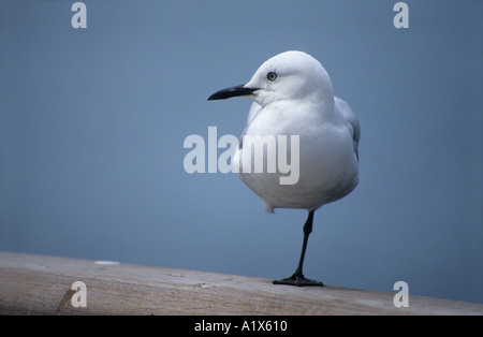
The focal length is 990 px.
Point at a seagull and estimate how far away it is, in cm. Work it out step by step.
Position in the image: (316, 128)
Edges: (286, 53), (322, 284)
Size in the image = √((322 − 286)² + (284 − 53)²) = 234 px
True size ≈ 20.5 cm
Depth = focal length × true size ÷ size in the image = 990 × 20.5 ÷ 234 = 86.7 cm
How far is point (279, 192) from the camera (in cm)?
86.7
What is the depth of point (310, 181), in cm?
85.0
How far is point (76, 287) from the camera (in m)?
0.832
